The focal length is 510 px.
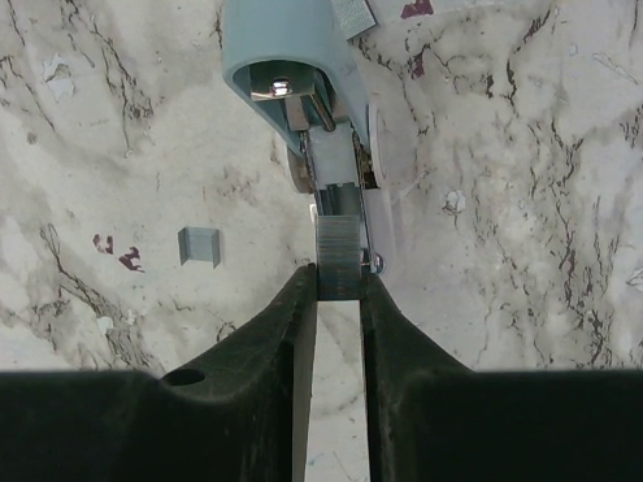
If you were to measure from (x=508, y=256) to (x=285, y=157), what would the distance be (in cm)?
8.3

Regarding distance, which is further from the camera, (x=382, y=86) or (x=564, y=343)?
(x=564, y=343)

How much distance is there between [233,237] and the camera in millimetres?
187

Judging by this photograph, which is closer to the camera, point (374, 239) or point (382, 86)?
point (382, 86)

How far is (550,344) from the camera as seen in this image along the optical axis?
181 mm

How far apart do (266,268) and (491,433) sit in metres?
0.161

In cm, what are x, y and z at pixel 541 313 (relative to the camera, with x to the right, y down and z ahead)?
(7.8, 2.6, 17.7)

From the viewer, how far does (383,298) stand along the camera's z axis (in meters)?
0.119

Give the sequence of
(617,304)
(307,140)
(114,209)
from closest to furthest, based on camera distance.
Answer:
1. (307,140)
2. (617,304)
3. (114,209)

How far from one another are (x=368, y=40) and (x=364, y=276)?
0.233 feet

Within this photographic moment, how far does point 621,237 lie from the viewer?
0.160 meters

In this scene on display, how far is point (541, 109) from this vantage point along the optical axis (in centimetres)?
15.0

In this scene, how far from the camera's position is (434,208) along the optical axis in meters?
0.169

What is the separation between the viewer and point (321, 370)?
20.4 cm

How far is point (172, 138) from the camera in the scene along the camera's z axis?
0.578 feet

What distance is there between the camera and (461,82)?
0.151m

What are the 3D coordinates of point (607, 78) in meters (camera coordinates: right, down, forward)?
(0.085, -0.048, 0.142)

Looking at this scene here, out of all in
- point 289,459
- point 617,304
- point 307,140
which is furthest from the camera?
point 617,304

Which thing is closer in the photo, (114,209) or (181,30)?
(181,30)

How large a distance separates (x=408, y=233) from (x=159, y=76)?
0.098m

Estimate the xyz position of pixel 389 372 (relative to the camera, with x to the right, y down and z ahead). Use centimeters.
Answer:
(1.0, 2.0, 7.7)

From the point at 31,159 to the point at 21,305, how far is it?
0.214 feet
